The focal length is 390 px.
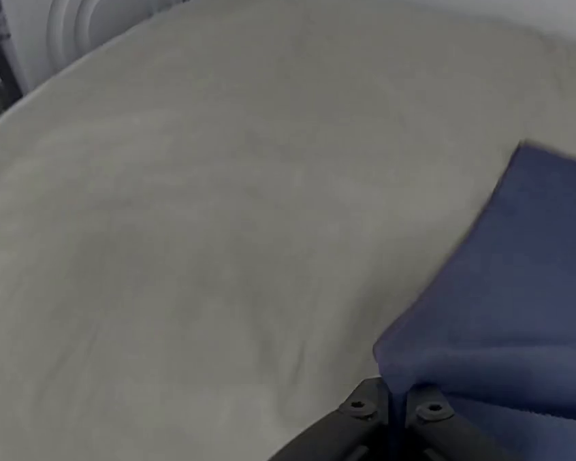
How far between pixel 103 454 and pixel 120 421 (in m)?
0.03

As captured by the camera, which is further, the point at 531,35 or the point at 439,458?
the point at 531,35

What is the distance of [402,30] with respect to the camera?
615 millimetres

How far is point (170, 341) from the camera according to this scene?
10.72 inches

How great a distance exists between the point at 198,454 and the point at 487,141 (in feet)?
1.31

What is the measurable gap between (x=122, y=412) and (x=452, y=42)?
0.69 metres

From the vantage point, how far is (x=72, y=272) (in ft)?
1.06

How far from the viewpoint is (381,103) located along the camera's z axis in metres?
0.44

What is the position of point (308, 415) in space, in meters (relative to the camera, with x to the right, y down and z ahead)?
(0.007, 0.114, 0.227)

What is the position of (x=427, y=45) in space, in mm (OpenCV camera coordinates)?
(217, -310, 565)

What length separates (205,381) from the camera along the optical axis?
250 millimetres

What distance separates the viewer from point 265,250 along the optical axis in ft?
1.03

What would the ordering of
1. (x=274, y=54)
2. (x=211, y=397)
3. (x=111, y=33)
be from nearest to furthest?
(x=211, y=397) < (x=274, y=54) < (x=111, y=33)

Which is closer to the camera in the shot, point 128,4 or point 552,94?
point 552,94

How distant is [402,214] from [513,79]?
351 millimetres

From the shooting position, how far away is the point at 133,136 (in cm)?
44.6

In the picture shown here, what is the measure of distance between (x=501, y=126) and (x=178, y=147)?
0.37 m

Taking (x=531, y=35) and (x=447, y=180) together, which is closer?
(x=447, y=180)

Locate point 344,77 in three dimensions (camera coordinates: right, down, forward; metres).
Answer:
(0.069, -0.204, 0.490)

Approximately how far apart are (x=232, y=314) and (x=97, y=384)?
0.12m

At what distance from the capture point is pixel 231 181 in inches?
14.62

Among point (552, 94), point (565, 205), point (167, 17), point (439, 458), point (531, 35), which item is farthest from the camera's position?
point (167, 17)

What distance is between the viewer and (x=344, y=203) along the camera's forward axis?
338 mm
